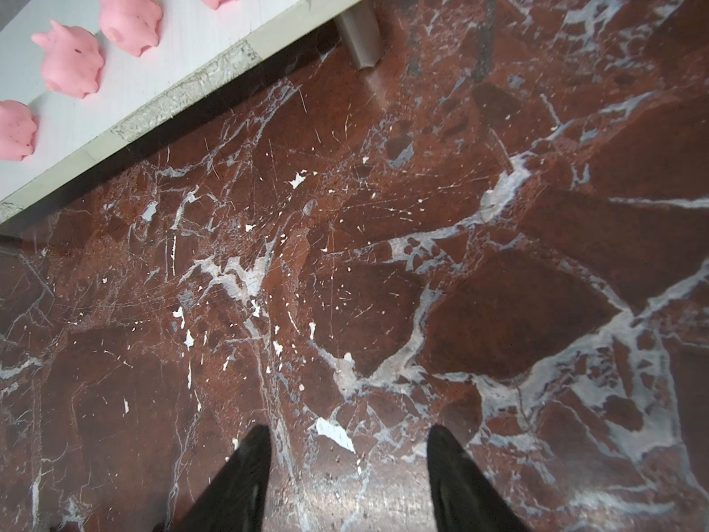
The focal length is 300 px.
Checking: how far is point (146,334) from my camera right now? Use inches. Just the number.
9.7

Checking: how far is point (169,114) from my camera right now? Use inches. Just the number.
7.6

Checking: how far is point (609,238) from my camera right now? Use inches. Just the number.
5.7

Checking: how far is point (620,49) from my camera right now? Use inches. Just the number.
6.2

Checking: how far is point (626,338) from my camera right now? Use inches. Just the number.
5.4

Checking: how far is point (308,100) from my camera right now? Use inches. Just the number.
8.8

